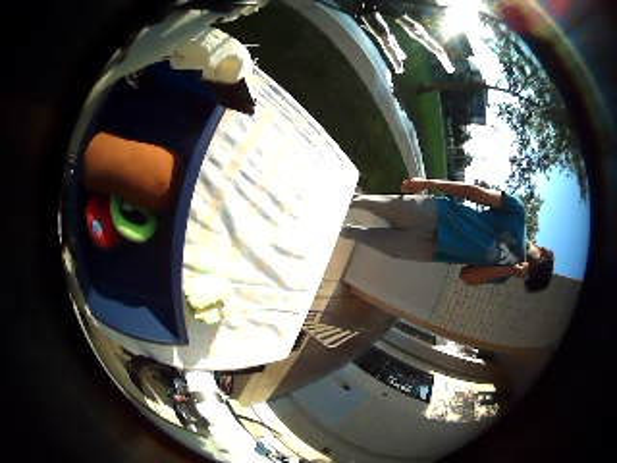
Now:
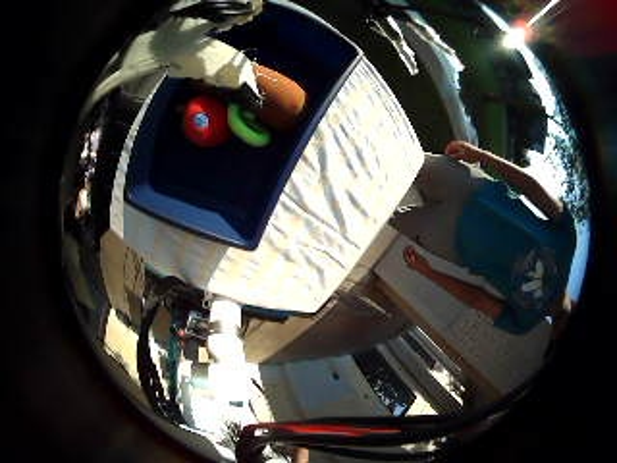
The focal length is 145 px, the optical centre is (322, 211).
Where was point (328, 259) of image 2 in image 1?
[276, 314]
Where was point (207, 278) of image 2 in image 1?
[170, 358]
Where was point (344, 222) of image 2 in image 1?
[279, 276]
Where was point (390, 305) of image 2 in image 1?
[370, 307]
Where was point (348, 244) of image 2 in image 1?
[291, 292]
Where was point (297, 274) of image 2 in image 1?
[250, 337]
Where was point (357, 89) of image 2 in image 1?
[258, 120]
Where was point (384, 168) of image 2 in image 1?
[311, 203]
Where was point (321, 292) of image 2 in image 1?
[283, 341]
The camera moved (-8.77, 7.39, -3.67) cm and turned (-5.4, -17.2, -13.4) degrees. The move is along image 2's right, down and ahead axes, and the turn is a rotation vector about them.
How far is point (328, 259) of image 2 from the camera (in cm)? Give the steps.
Same point in image 1: (276, 314)
Lens distortion: too large to triangulate
Depth by eye ≈ 40.7 cm
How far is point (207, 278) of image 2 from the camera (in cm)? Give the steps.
Same point in image 1: (170, 358)
Lens distortion: too large to triangulate
Depth by eye ≈ 27.7 cm
